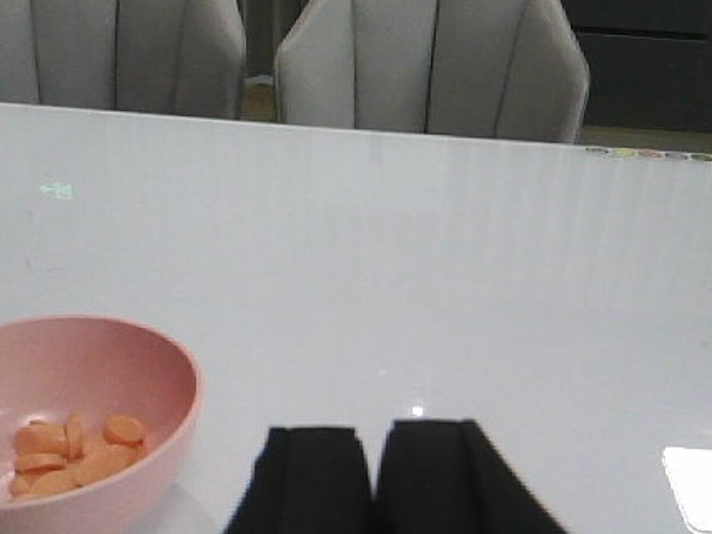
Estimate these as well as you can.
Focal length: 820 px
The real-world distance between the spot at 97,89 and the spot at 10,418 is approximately 112.4 cm.
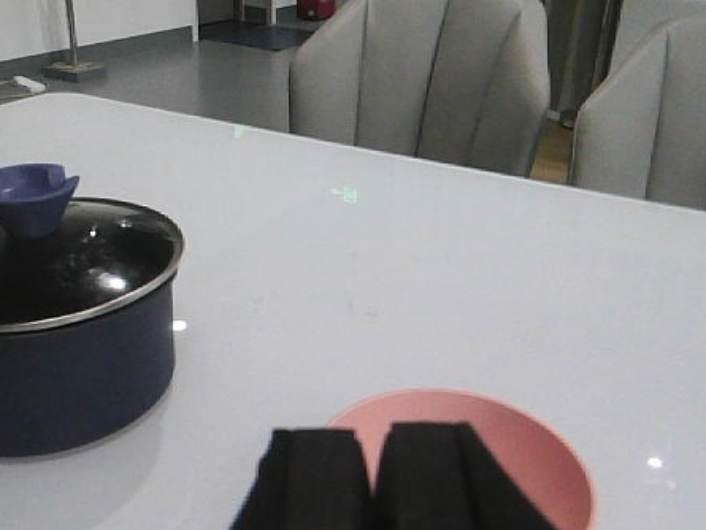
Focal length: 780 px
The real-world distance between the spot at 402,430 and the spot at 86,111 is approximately 106.1 cm.
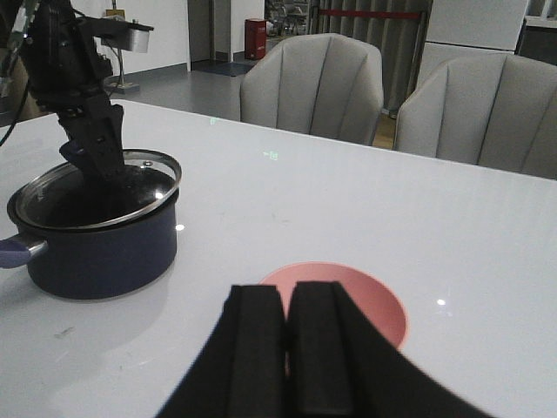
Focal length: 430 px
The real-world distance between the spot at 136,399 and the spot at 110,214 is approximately 16.8 cm.
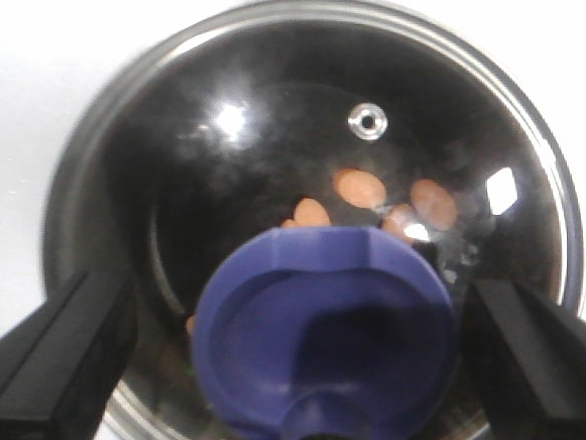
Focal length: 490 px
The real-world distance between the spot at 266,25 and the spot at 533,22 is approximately 15.3 cm.
